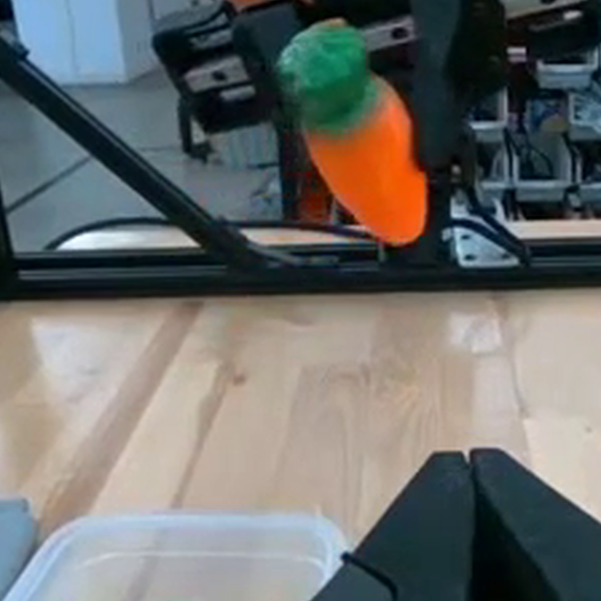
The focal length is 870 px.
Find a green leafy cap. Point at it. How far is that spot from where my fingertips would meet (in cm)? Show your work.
Where the fingertips would meet: pixel (465, 486), depth: about 10.9 cm
Green leafy cap: pixel (331, 87), depth: about 27.5 cm
Forward = object depth - fingertip depth = 27.5 - 10.9 = 16.6 cm
Right of the fingertips: about -2.6 cm
Down from the fingertips: about -9.8 cm
Distance = sqrt(forward^2 + right^2 + down^2) = sqrt(16.6^2 + (-2.6)^2 + (-9.8)^2) = 19.5 cm
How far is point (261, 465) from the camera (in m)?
0.483
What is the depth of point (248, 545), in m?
0.358
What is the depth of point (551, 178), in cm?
226.3
